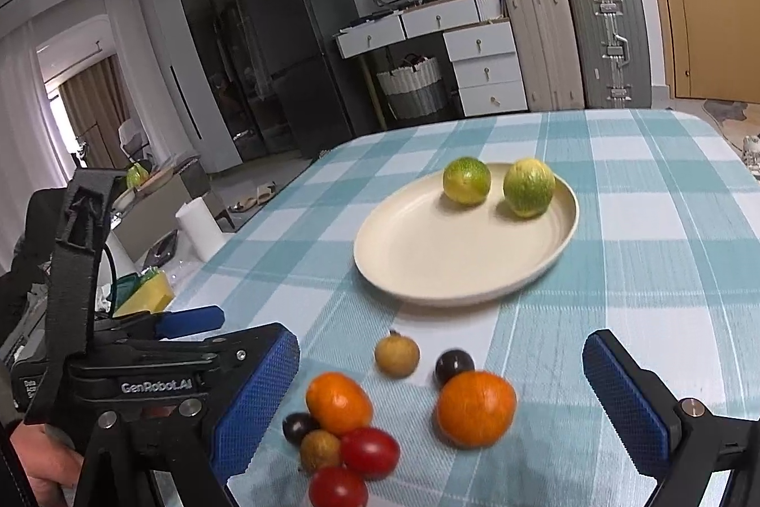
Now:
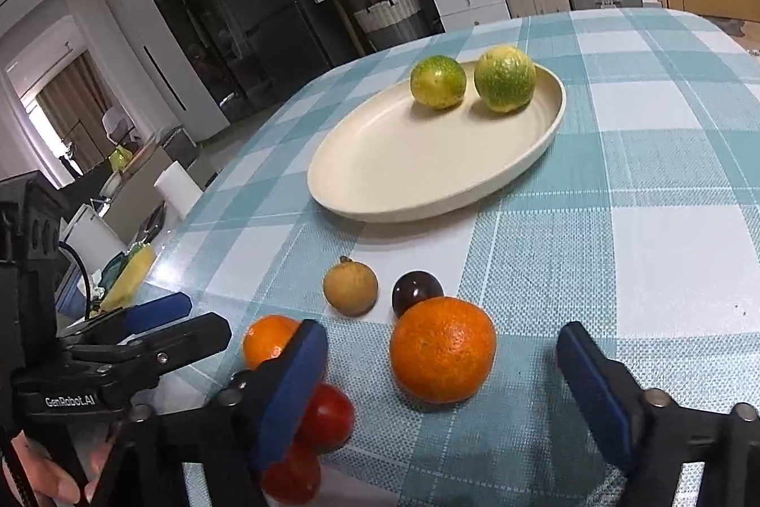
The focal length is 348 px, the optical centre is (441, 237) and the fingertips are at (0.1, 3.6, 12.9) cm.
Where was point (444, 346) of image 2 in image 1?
[483, 405]
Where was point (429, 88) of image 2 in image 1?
[459, 188]
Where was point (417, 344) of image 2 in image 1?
[462, 403]
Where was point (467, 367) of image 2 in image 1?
[497, 421]
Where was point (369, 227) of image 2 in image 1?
[408, 305]
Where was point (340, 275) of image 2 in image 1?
[392, 347]
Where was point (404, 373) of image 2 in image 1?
[449, 424]
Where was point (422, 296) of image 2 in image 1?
[461, 369]
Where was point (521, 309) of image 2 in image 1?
[533, 383]
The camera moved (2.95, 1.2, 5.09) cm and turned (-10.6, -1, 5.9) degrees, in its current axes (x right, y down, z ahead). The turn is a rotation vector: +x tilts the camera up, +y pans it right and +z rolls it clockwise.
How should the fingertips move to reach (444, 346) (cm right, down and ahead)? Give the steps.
Same point in image 1: (483, 405)
Lens distortion: too large to triangulate
Depth ≈ 12.0 cm
Right of the camera = (x − centre x) × depth ÷ focal length = (444 − 441) × 12.0 ÷ 348 = 0.1 cm
Down from the camera = (y − centre y) × depth ÷ focal length = (346 − 237) × 12.0 ÷ 348 = 3.8 cm
Offset = (right, down, depth) − fingertips = (0.1, 3.8, 12.0) − (0.1, 3.6, 12.9) = (0.0, 0.2, -0.9) cm
If I closed now, would that point be between the fingertips? yes
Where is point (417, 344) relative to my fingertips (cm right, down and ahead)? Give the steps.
Same point in image 1: (462, 403)
Lens distortion: too large to triangulate
Depth ≈ 12.2 cm
Right of the camera ≈ -0.9 cm
Down from the camera ≈ 3.9 cm
Offset = (right, down, depth) − fingertips = (-0.9, 3.9, 12.2) − (0.1, 3.6, 12.9) = (-1.0, 0.3, -0.7) cm
If I closed now, would that point be between the fingertips? yes
